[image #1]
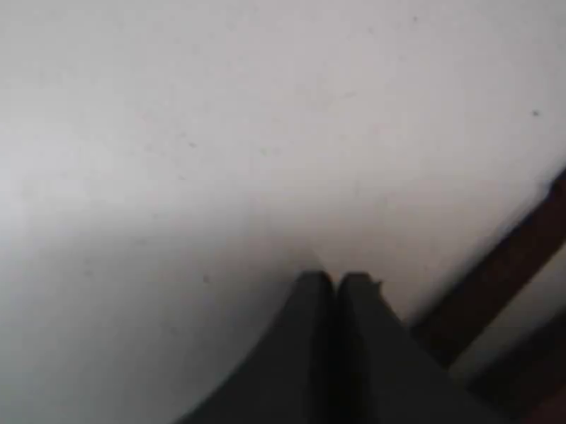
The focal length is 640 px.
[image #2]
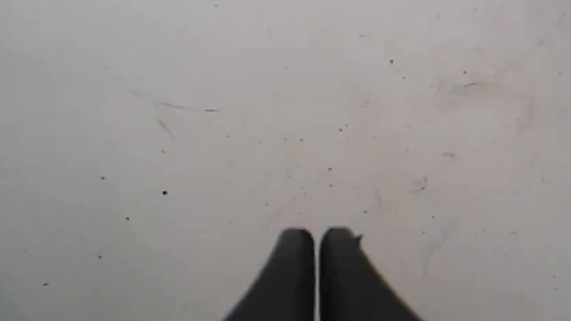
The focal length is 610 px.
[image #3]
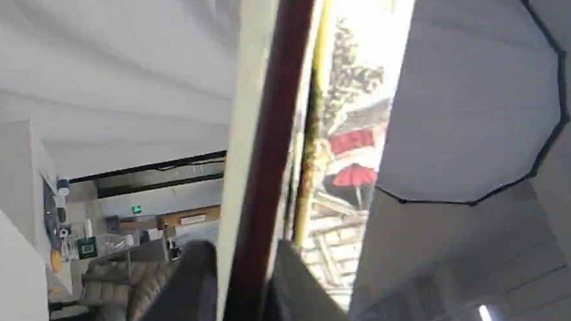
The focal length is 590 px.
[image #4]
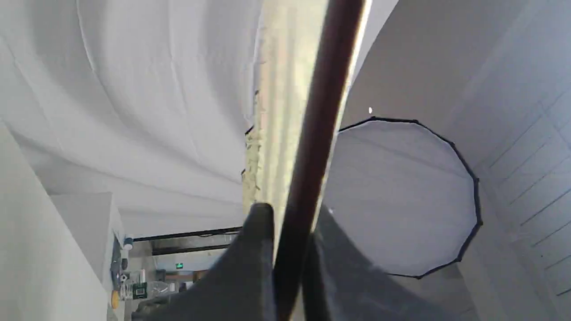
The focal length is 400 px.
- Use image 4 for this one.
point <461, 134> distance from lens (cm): 388.5
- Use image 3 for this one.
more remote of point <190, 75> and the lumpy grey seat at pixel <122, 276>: lumpy grey seat at pixel <122, 276>
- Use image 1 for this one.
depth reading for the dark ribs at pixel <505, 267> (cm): 13.0
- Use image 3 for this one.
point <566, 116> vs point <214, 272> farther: point <566, 116>
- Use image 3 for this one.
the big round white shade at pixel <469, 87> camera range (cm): 217.9
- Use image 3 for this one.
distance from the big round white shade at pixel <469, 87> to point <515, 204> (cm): 273.2
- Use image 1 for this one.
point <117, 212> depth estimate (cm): 11.9
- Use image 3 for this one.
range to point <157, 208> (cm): 608.1
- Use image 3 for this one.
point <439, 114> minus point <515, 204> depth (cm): -247.1
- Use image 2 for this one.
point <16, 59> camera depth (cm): 22.5
